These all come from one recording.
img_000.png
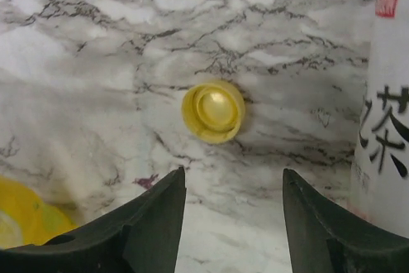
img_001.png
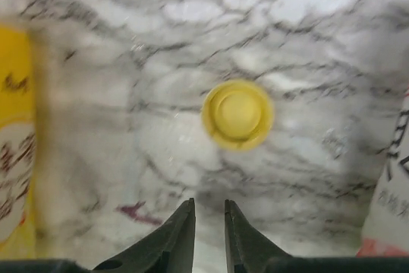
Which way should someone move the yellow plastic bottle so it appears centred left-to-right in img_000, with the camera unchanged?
right
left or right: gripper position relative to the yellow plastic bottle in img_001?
right
